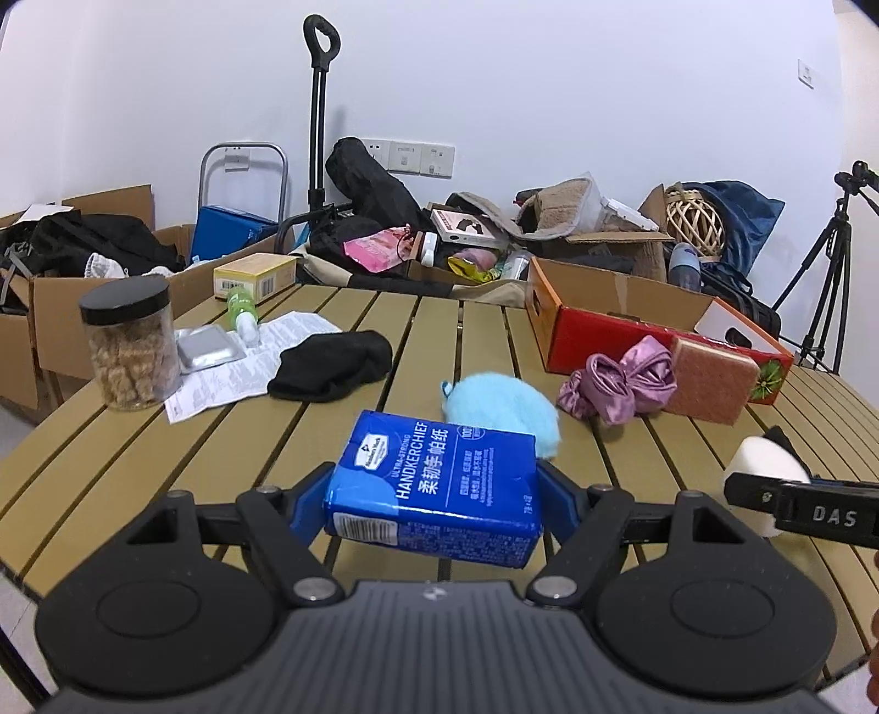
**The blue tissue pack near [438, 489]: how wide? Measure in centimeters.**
6.9 centimetres

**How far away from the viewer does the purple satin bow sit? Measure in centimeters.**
33.1 centimetres

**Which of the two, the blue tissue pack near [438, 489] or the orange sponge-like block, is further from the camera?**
the orange sponge-like block

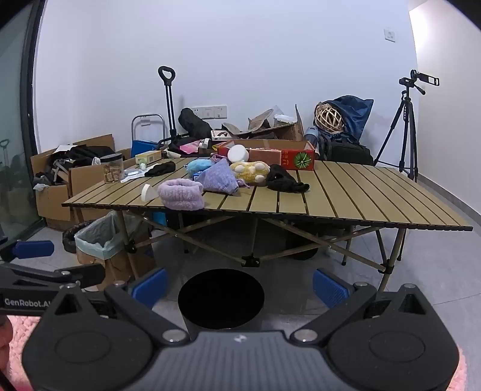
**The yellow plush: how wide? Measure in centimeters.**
5.4 centimetres

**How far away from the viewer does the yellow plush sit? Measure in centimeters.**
55.5 centimetres

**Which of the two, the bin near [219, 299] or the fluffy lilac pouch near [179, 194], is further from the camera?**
the bin

